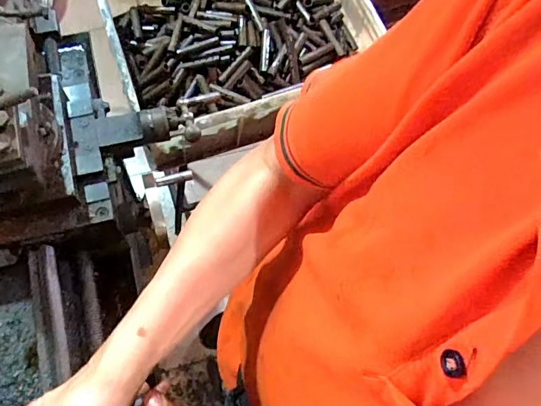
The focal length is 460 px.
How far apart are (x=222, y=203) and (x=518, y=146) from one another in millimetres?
205

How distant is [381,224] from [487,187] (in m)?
0.06

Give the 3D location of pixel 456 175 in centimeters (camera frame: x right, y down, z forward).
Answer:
(7.8, -1.2, 20.6)

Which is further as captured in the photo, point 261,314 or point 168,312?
point 261,314

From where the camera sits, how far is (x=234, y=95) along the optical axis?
0.79m

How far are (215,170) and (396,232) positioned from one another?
1.28m

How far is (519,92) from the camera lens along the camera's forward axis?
0.19m

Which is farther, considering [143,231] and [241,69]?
[241,69]

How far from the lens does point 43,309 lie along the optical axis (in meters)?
0.46

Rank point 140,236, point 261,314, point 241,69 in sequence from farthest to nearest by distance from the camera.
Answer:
point 241,69, point 140,236, point 261,314

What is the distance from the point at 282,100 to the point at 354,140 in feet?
1.67

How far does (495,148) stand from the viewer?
0.635 feet

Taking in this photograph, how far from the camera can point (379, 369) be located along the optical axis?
0.23 meters

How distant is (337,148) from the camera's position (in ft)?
0.95

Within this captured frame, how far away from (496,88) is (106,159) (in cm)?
40.3

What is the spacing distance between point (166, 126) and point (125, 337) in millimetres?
267

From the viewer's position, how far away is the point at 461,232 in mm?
198

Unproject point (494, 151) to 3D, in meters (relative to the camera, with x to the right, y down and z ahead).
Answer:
(0.088, -0.021, 0.194)

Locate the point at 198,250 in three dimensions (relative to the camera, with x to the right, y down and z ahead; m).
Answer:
(-0.053, 0.034, 0.328)

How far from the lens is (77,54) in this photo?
0.76m

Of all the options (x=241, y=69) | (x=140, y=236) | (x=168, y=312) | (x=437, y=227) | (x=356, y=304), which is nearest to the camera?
(x=437, y=227)

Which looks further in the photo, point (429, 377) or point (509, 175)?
point (429, 377)

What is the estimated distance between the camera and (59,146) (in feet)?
1.49
